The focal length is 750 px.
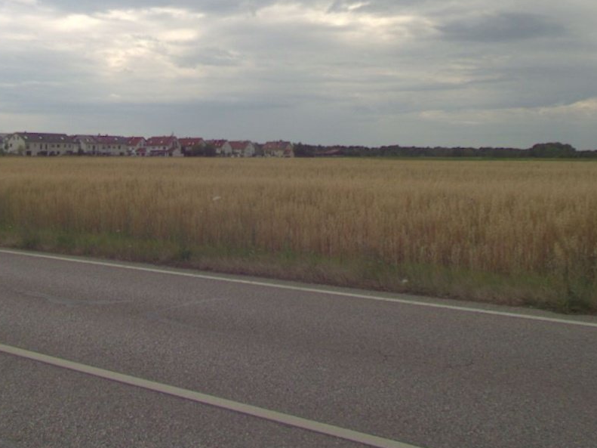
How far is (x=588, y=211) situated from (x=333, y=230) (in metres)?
3.04

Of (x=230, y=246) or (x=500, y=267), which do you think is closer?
(x=500, y=267)

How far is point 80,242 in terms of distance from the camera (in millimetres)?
11054

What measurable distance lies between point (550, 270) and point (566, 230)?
25.7 inches

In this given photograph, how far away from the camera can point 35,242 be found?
11.1 metres

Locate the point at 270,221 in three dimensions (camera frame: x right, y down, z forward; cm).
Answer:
(-42, -3, 1099)

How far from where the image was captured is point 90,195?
13585mm

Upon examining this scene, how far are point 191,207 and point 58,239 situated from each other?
83.7 inches

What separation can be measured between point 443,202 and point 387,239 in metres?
1.43

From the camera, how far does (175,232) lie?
387 inches

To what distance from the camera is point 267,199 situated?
11.9 m

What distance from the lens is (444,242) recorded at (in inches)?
398

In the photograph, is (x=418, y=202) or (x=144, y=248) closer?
(x=144, y=248)

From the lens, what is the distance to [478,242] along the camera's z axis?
1002 cm

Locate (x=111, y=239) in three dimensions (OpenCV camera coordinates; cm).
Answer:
(-286, 25, 1139)

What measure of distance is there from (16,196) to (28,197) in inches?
13.1

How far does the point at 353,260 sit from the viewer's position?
9.96 m

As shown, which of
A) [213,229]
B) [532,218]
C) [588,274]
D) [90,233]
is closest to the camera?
[588,274]

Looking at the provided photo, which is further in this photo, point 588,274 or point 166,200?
point 166,200

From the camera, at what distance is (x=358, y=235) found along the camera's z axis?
1089 centimetres

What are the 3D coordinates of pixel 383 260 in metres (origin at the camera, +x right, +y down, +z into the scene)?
(1.03, 0.42, 9.97)

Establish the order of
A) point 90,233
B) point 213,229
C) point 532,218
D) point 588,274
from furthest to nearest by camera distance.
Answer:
point 90,233 → point 213,229 → point 532,218 → point 588,274

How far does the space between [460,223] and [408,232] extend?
638 mm
